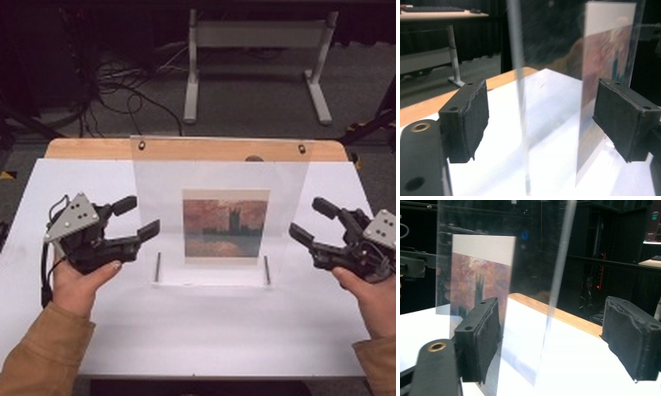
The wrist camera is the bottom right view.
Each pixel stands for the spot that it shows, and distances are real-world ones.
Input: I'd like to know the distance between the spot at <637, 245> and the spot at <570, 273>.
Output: about 2.2 feet
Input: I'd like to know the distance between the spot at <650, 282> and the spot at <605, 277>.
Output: about 1.6 feet
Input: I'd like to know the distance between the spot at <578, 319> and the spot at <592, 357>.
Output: about 0.7 feet
